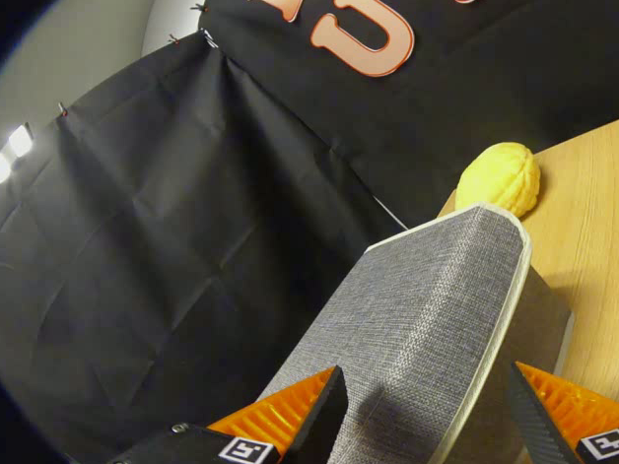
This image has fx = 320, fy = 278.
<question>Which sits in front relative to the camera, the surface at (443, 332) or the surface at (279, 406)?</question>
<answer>the surface at (279, 406)</answer>
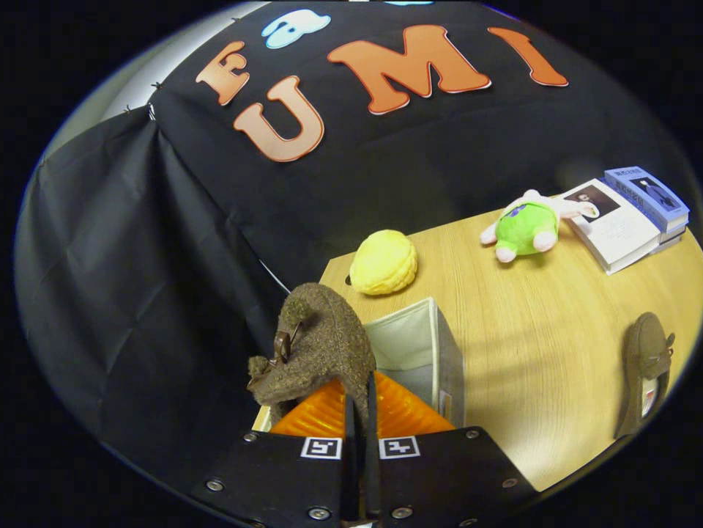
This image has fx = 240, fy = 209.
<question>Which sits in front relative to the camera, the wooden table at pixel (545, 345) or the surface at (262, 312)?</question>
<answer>the wooden table at pixel (545, 345)</answer>
